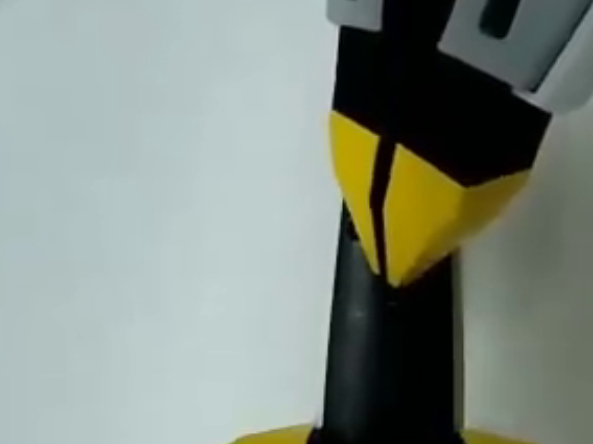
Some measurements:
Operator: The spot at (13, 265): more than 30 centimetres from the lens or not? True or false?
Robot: false
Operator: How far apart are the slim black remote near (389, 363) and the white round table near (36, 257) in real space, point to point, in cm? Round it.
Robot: around 17 centimetres
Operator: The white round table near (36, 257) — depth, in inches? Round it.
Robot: around 7 inches
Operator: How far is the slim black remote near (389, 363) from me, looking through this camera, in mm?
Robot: around 117 millimetres
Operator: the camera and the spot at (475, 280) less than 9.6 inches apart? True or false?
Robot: true
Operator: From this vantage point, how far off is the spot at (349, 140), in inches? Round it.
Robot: around 5 inches
